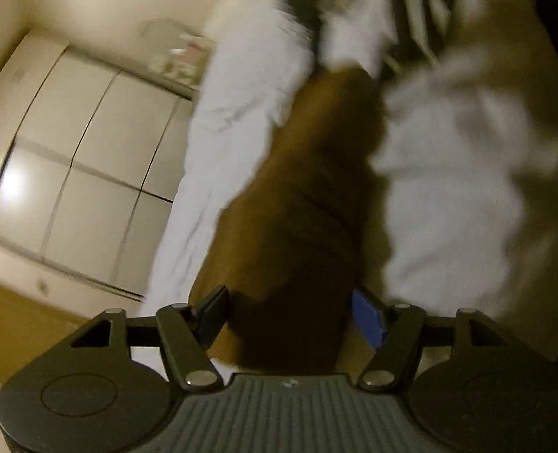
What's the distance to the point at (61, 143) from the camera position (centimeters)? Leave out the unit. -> 183.9
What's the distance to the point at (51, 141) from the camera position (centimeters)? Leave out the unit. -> 179.8
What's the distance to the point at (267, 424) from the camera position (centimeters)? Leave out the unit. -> 5.0
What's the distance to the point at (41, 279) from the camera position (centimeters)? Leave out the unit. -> 172.6
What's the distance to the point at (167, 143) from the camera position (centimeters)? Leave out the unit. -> 224.8
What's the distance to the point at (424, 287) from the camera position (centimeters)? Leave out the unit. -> 14.1
